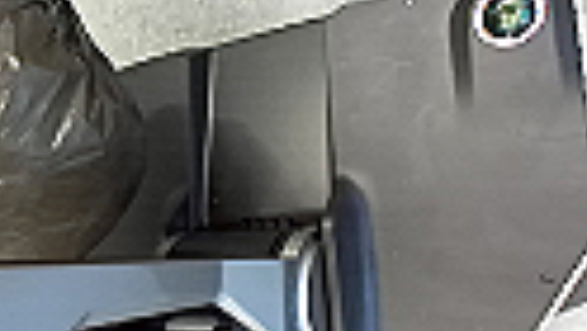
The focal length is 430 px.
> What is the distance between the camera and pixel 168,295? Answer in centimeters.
25.6 centimeters
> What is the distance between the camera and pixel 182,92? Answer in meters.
0.547 meters
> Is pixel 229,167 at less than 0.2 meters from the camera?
No
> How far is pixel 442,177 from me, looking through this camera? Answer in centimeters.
40.1 centimeters
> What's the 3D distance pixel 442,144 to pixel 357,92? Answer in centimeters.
9.9 centimeters
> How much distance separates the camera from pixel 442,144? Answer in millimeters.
404 millimeters
